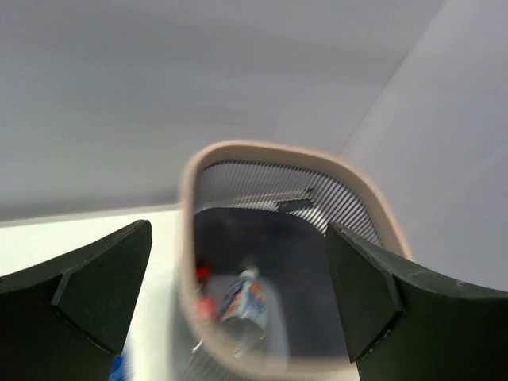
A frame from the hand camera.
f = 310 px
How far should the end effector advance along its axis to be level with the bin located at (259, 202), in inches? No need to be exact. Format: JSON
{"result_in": 8}
